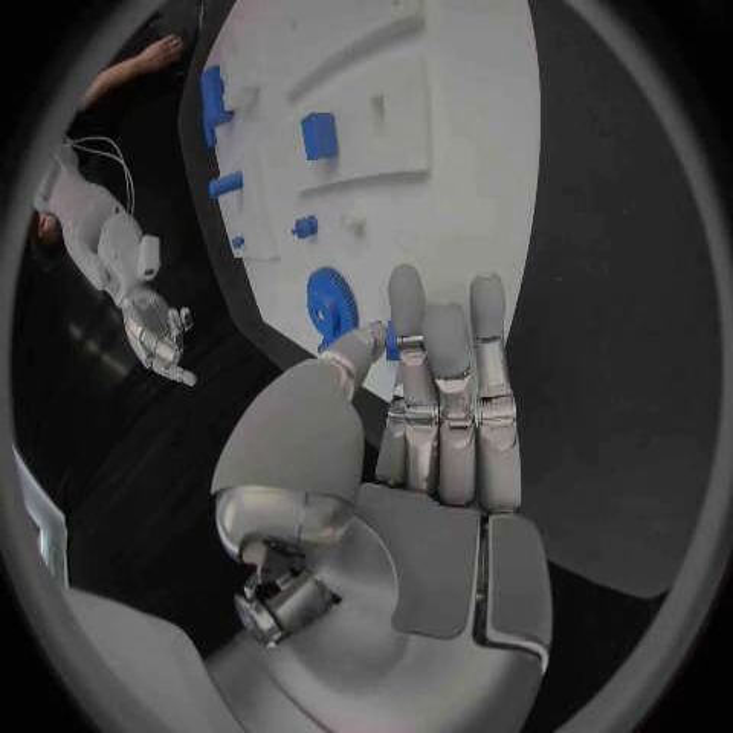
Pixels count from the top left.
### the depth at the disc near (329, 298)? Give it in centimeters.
around 17.5 centimeters

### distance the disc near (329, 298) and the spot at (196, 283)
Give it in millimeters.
around 1162 millimeters

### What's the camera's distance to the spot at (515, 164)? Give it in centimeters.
around 6.6 centimeters

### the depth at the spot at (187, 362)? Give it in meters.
around 1.052 meters

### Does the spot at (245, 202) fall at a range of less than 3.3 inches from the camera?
no

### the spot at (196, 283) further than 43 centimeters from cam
yes

